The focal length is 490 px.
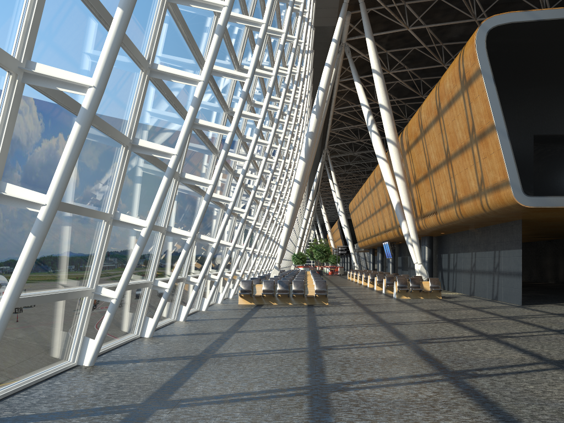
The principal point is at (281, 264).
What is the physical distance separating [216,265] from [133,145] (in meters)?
9.81

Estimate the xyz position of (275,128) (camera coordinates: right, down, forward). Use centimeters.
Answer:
(-20, -420, 1503)

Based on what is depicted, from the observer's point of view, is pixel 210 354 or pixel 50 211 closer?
pixel 50 211

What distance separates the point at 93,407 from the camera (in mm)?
5037

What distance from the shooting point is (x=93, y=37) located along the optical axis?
5.52m

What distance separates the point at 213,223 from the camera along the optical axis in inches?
572

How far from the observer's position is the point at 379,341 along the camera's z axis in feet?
30.4

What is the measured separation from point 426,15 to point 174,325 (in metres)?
28.9

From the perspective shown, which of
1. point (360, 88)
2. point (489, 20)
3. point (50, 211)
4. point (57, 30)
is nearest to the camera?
point (50, 211)

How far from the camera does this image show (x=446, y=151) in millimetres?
17936

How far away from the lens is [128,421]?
4.60 metres

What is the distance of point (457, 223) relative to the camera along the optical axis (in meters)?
19.5

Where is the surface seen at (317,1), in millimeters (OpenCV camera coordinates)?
(1709, -12620, 23363)

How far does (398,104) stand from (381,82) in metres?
27.1

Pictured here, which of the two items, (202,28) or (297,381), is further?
(202,28)

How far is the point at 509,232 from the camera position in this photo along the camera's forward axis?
1808cm

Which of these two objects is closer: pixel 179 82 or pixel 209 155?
pixel 179 82

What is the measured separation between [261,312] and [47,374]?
8.71m

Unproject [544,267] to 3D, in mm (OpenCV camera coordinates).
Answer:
(20014, 243, 37031)

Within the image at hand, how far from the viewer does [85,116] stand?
4.30 m

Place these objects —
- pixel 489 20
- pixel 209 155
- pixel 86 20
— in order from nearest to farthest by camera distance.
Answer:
pixel 86 20 < pixel 209 155 < pixel 489 20

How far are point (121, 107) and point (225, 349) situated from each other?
4.22 meters

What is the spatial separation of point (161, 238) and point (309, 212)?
1874 inches
